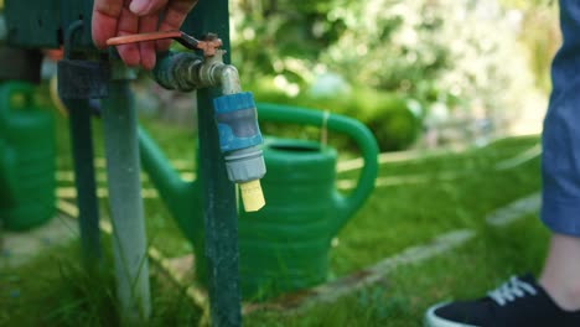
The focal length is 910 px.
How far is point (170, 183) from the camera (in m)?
1.596
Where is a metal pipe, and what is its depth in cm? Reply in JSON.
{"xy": [125, 202], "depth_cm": 133.9}
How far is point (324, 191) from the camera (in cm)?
161.6
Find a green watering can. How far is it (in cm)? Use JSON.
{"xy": [289, 203], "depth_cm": 159.0}
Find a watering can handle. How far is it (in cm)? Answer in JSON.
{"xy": [342, 128], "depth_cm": 156.4}
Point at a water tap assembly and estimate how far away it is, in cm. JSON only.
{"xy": [224, 105], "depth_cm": 103.5}
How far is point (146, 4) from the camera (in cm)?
102.6
